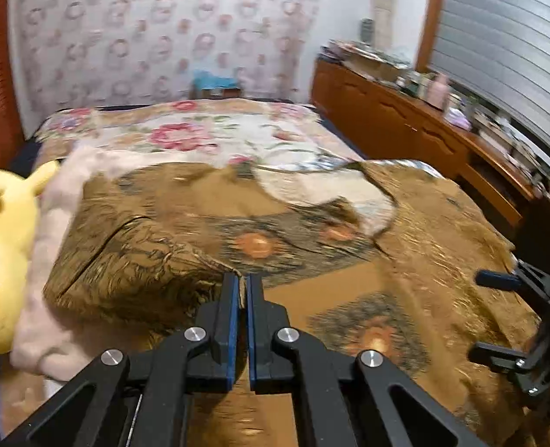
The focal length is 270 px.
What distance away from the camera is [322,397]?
0.053 meters

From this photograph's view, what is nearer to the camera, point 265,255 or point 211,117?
point 265,255

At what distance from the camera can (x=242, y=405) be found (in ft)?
0.494

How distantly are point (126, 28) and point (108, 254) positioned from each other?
6.195 ft

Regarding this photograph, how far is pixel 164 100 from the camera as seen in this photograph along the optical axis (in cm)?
168.0

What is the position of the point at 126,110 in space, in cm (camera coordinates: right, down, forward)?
(-67.3, -52.9, 103.2)

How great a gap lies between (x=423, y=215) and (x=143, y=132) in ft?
3.229

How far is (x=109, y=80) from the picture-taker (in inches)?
55.18

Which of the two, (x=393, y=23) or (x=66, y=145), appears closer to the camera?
(x=66, y=145)

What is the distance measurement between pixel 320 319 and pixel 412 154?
145.4cm

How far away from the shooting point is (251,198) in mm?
301

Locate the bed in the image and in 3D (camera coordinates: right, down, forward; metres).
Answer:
(207,133), at (-0.258, -0.348, 0.984)

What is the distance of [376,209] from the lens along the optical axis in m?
0.339

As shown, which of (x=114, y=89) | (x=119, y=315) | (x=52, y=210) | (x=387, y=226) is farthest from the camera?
(x=114, y=89)

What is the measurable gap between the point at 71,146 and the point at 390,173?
99.1 cm

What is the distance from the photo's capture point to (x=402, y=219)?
0.333 meters

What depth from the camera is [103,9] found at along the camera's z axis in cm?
104.9

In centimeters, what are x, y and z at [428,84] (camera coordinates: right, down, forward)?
(104.2, -88.8, 139.5)
